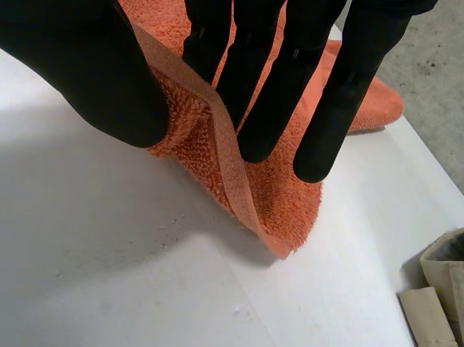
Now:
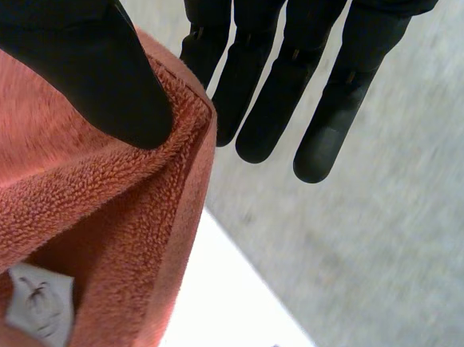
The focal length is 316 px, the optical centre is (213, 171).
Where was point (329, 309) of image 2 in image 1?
out of view
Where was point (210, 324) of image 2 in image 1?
[397, 173]
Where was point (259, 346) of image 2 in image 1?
[452, 221]
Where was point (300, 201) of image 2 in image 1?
out of view
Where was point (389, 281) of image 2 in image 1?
out of view
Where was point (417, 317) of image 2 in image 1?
out of view
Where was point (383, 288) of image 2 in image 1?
out of view
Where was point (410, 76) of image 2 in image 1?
out of view
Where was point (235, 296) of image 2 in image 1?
[413, 157]
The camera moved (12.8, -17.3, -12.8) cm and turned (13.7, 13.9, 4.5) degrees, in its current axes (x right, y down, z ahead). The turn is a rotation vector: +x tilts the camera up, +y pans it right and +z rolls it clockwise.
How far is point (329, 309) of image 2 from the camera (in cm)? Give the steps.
In image 1: out of view, so can't triangulate
Depth ~ 67.9 cm
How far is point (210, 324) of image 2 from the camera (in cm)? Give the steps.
In image 1: (397, 173)
Lens distortion: small
Corrected for the turn = (397, 173) rotated by (-13.7, -13.9, -4.5) degrees = (311, 236)
Shift in x = 311 - 210 = 101 px
Pixels from centre = 311 - 213 = 98 px
Depth = (focal length * move right - pixels from centre * move ahead) / shift = (316 * 12.8 - 98 * (-12.8)) / 101 = (4044.8 - (-1254.4)) / 101 = 5299.2 / 101 = 52.5 cm
